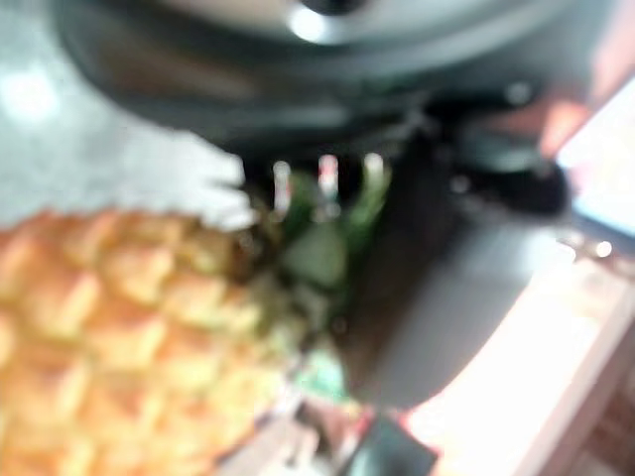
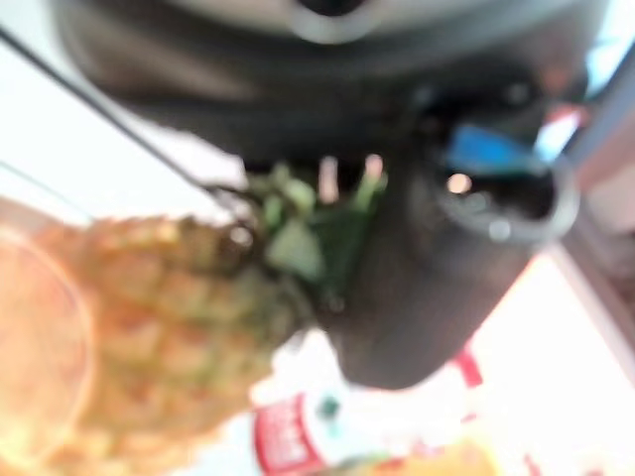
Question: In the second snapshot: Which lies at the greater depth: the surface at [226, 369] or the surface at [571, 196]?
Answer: the surface at [226, 369]

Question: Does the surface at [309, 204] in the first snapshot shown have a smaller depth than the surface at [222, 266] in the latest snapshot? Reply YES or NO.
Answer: NO

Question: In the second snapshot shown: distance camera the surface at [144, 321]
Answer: 61mm

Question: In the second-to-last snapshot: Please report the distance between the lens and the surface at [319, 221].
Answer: 91mm

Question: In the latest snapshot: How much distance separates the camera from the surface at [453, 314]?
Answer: 49mm

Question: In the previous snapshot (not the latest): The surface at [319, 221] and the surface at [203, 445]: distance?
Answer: 68mm

